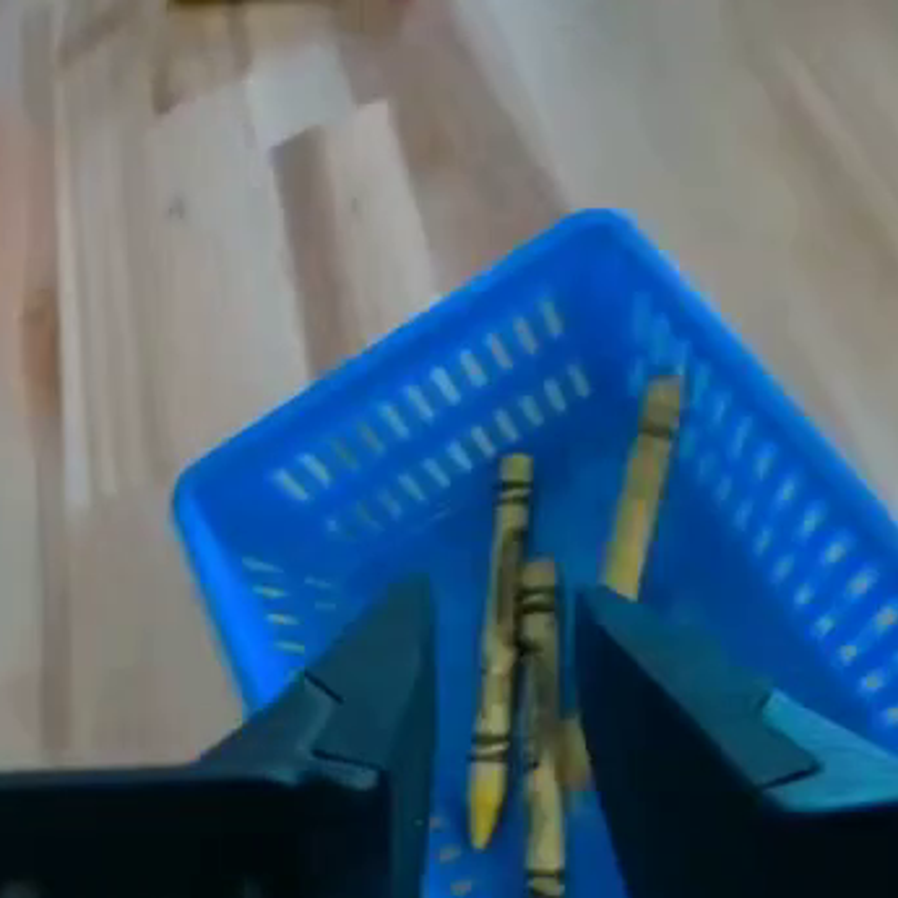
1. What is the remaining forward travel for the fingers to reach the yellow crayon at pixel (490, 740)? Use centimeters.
It's 6.1 centimeters.
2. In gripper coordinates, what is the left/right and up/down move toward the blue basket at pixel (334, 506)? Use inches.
Move the gripper 1.5 inches to the left and 1.0 inches down.
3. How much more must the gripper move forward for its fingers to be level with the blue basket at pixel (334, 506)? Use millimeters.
94 millimeters.
